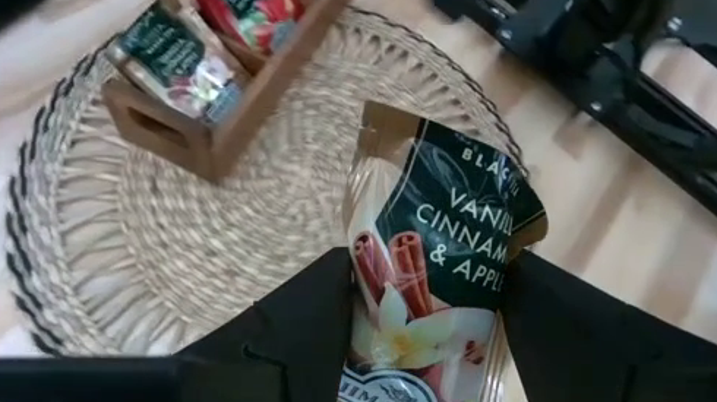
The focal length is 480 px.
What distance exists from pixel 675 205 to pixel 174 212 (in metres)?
0.43

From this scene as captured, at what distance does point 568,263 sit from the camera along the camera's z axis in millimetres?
373

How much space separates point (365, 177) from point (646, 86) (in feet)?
1.51

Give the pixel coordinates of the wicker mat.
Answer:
(133, 256)

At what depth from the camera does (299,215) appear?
1.123 ft

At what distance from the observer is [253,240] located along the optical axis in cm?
33.0

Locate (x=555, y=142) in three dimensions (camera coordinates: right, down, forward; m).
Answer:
(0.180, -0.054, 0.421)

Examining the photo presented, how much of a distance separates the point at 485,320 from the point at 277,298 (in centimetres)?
4.2

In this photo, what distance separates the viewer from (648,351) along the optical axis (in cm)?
5.9

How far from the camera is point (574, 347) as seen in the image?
0.07m

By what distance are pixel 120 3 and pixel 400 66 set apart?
236mm

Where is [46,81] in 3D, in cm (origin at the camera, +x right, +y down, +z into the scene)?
(-22.7, -8.8, 35.2)

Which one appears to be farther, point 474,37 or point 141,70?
point 474,37

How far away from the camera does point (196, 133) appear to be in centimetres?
29.1

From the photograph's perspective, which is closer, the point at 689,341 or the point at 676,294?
the point at 689,341

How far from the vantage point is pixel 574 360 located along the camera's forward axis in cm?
7.1

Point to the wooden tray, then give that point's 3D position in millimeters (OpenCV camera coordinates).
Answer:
(230, 110), at (-83, -59, 312)

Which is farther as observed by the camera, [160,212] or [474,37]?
[474,37]

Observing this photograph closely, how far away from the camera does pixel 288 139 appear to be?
0.36 meters
